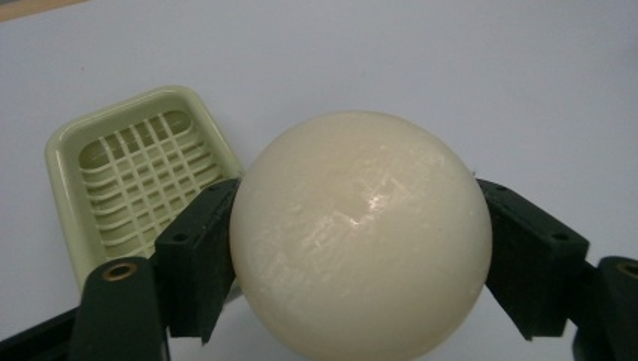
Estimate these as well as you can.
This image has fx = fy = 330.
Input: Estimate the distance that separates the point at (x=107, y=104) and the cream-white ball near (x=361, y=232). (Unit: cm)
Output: Approximately 23.4 cm.
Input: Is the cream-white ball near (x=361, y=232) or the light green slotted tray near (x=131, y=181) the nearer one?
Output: The cream-white ball.
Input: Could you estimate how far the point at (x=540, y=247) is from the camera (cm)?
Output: Approximately 6.7 cm.
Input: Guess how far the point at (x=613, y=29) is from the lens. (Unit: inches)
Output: Approximately 11.4 in.
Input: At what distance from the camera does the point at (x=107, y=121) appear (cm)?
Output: Approximately 18.4 cm.
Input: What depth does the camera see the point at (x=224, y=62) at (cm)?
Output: Approximately 25.3 cm.
